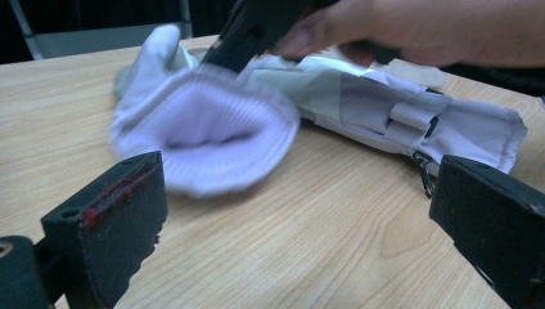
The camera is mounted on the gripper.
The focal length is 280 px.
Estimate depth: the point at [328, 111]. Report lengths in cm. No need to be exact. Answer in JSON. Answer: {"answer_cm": 24}
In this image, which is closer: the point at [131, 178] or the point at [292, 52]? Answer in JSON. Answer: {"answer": "point at [131, 178]"}
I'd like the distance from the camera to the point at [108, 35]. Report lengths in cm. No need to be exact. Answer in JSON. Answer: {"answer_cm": 86}
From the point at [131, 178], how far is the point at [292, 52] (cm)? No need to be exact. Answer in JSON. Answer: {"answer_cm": 13}
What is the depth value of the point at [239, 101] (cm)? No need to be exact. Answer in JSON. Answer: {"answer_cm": 19}
